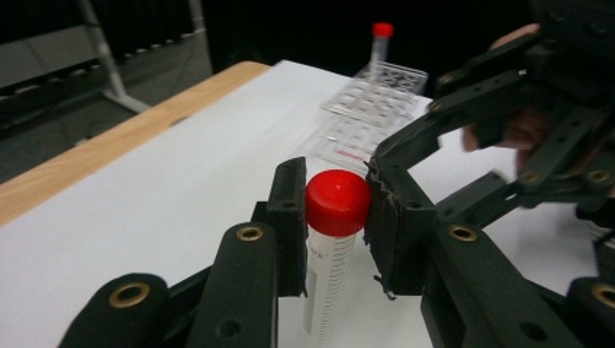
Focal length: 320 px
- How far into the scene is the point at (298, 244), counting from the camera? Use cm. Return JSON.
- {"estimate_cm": 7.6}
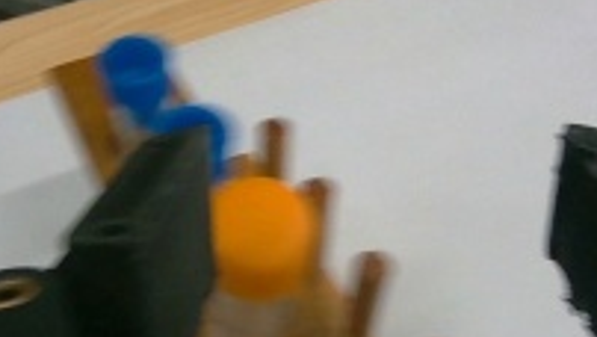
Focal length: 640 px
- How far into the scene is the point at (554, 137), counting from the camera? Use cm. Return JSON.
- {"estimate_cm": 30.6}
